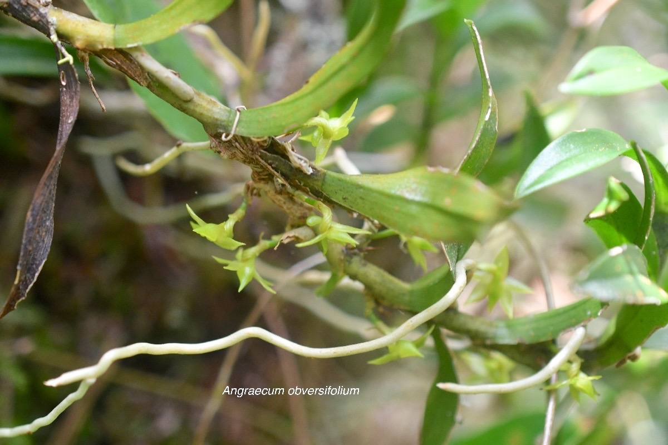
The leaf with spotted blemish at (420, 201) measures 1.3cm across.
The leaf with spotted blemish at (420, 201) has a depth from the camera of 12.0cm.
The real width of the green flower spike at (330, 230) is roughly 1.1cm.
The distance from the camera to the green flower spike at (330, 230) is 14.3cm.
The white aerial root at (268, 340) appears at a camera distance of 15.3cm.
